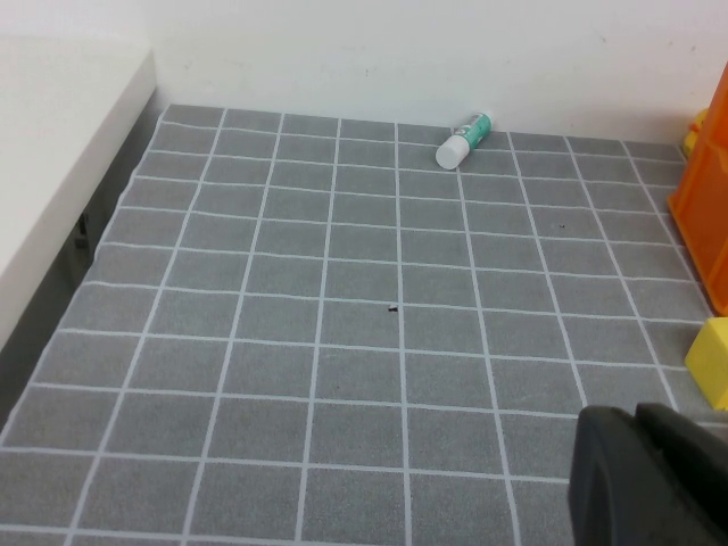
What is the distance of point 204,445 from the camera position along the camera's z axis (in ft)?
1.04

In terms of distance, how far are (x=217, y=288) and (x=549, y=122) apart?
323mm

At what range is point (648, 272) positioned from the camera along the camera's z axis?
44.7 cm

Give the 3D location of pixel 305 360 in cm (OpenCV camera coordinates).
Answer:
(-2.9, 3.7, 36.1)

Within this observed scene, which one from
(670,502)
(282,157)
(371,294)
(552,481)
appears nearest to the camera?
(670,502)

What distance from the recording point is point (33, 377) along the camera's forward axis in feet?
1.10

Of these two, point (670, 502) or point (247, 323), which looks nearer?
point (670, 502)

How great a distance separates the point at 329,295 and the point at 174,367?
0.323ft

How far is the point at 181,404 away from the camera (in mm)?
332

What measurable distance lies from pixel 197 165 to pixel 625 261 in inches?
11.76

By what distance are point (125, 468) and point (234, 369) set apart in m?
0.07

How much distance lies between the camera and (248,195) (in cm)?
47.0

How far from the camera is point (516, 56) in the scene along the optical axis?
532mm

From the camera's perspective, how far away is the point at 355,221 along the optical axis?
459 millimetres

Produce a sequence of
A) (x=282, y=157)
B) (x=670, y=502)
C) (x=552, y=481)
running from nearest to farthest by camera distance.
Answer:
(x=670, y=502) < (x=552, y=481) < (x=282, y=157)

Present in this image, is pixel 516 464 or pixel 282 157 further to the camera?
pixel 282 157

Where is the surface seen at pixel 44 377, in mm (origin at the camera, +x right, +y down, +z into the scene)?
(-153, 43, 337)

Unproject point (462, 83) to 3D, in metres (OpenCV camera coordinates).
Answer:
(0.080, -0.162, 0.546)

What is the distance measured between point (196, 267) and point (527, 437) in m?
0.21

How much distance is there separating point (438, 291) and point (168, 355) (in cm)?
15.9

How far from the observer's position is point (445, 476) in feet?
1.04

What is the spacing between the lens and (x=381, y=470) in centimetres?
31.5
